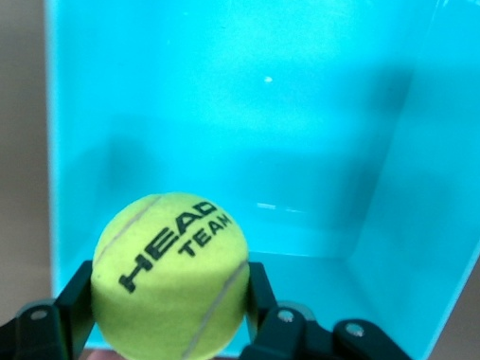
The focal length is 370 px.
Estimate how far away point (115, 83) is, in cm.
26.5
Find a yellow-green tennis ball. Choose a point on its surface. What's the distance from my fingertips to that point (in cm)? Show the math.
Where the fingertips would meet: at (175, 279), depth ≈ 16.4 cm
Yellow-green tennis ball: at (170, 270), depth ≈ 12.2 cm
Ahead = object depth − fingertip depth = 12.2 − 16.4 = -4.2 cm
Right of the fingertips ≈ 0.1 cm
Down from the fingertips ≈ -1.8 cm
Total distance = √(ahead² + right² + down²) = √((-4.2)² + 0.1² + (-1.8)²) = 4.6 cm
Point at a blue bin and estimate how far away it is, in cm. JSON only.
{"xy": [293, 71], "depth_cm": 27.2}
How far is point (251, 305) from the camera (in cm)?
13.1
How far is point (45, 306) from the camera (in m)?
0.118
